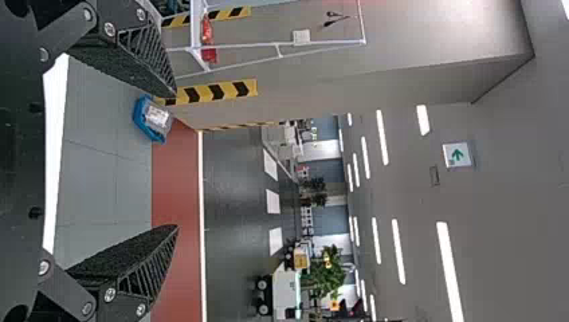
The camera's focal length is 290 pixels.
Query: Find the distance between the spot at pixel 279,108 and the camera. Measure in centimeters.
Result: 246.9 centimeters or so.
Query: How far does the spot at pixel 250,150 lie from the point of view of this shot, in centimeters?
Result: Approximately 545.4 centimeters.
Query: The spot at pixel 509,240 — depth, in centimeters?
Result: The camera is 234.4 centimeters from the spot at pixel 509,240.
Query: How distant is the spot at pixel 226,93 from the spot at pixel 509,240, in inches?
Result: It's about 100.0 inches.
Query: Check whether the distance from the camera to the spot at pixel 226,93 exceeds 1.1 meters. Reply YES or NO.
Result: YES
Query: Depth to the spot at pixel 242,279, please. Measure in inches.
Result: Depth: 161.5 inches.
